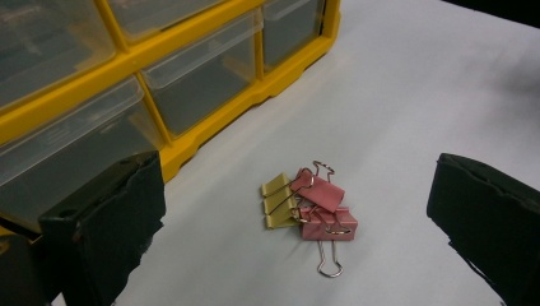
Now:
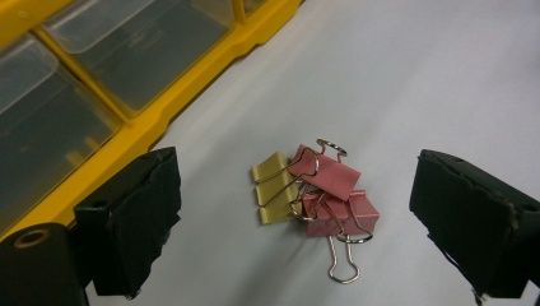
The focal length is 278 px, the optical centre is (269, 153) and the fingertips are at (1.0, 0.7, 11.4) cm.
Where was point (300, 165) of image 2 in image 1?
[299, 181]
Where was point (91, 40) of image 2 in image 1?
[166, 81]
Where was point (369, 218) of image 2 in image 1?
[351, 224]
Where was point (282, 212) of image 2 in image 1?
[284, 217]
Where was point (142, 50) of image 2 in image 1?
[188, 92]
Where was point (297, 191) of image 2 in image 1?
[296, 204]
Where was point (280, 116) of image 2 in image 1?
[285, 149]
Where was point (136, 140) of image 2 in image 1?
[173, 158]
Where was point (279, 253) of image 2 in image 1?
[279, 251]
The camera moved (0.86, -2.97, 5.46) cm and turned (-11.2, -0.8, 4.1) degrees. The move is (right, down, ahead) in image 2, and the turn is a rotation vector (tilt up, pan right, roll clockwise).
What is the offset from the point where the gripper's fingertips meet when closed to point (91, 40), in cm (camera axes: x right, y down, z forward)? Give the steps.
Match in image 1: (166, 81)
Lens distortion: small
With the camera's turn undone = (166, 81) rotated by (11.2, 0.8, -4.1) degrees = (156, 28)
Shift in x = 156 - 91 = 65 px
Pixels from centre = 156 - 269 = -113 px
Depth = (focal length × move right - pixels from centre × move ahead) / shift = (278 × 0.86 - (-113) × 5.46) / 65 = (239.08 - (-616.98)) / 65 = 856.06 / 65 = 13.2 cm
Right of the camera ≈ -8.6 cm
Down from the camera ≈ -5.4 cm
From the fingertips = (right, down, depth) - fingertips = (-8.6, -5.4, 13.2) - (1.0, 0.7, 11.4) = (-9.6, -6.1, 1.8) cm
Between the fingers? no
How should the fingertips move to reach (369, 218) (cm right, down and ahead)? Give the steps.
Match in image 1: (351, 224)
Lens distortion: small
With the camera's turn undone = (351, 224) rotated by (11.2, 0.8, -4.1) degrees = (356, 162)
Shift in y = 162 - 218 = -56 px
Pixels from centre = 162 - 153 = 9 px
Depth = (focal length × move down - pixels from centre × move ahead) / shift = (278 × (-2.97) - 9 × 5.46) / (-56) = (-825.66 - 49.14) / (-56) = -874.8 / (-56) = 15.6 cm
Right of the camera = (x - centre x) × depth / focal length = (369 - 269) × 15.6 / 278 = 5.6 cm
Down from the camera = (y - centre y) × depth / focal length = (218 - 153) × 15.6 / 278 = 3.6 cm
From the fingertips = (right, down, depth) - fingertips = (5.6, 3.6, 15.6) - (1.0, 0.7, 11.4) = (4.6, 2.9, 4.2) cm
Between the fingers? no
